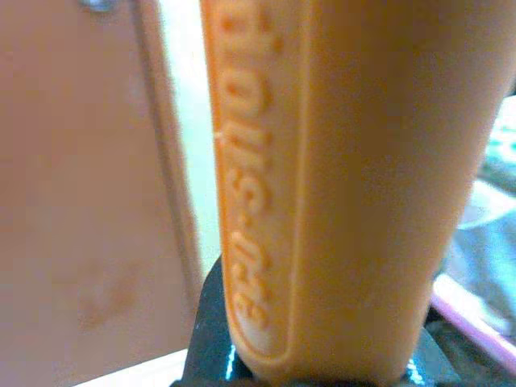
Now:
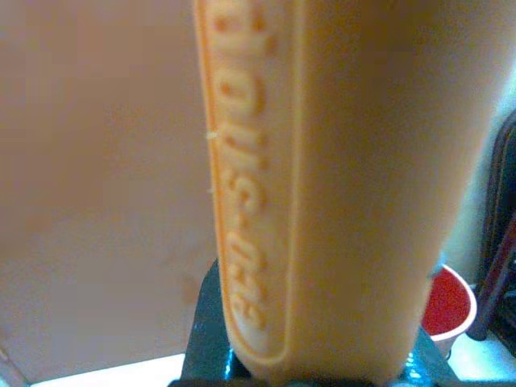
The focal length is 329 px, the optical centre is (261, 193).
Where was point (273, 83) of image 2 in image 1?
moved
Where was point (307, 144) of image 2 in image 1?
moved
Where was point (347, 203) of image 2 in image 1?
moved
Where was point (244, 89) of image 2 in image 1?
moved
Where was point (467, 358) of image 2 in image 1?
hidden
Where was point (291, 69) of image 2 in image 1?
moved
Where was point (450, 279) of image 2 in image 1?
hidden
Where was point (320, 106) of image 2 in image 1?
moved
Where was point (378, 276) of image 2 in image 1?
moved
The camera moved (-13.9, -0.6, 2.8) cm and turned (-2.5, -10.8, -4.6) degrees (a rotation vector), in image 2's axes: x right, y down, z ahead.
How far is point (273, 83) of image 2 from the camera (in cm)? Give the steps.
Match in image 1: it moved, so can't triangulate
Depth by eye ~ 4.6 cm
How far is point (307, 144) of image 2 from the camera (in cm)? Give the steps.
Match in image 1: it moved, so can't triangulate
Depth by eye ~ 4.8 cm
